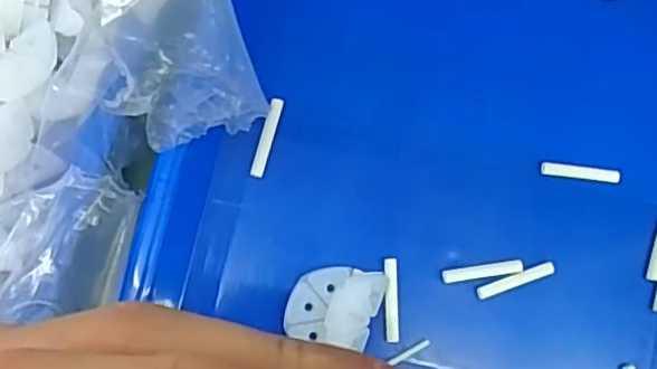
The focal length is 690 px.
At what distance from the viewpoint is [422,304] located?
11.17 inches

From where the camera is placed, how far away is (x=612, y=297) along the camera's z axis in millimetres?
293

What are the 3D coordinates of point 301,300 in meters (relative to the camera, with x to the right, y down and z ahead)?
(-0.011, 0.046, 0.276)

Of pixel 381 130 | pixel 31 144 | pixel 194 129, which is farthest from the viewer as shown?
pixel 381 130

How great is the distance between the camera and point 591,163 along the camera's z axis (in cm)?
30.2

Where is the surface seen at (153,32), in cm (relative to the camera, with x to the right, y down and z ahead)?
(-4.9, -4.3, 19.4)

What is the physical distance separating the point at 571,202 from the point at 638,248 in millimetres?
35

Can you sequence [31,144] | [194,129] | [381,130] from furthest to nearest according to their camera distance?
[381,130]
[31,144]
[194,129]

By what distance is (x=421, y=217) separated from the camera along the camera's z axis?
28.8 centimetres

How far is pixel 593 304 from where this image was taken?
0.293 meters

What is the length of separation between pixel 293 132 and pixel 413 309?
0.291ft

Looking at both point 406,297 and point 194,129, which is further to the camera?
point 406,297

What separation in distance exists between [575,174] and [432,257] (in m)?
0.073

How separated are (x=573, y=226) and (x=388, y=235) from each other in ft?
0.266

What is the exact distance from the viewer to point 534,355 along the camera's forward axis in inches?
11.30

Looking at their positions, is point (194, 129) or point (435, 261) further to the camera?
point (435, 261)

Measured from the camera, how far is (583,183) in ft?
0.982

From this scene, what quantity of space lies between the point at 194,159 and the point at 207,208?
0.068ft

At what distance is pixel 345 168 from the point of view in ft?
0.951

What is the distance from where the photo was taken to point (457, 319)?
0.933 feet

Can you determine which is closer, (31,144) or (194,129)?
(194,129)

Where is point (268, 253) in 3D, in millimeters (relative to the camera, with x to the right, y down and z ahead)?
(-25, 28, 286)

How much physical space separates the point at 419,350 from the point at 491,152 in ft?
0.292
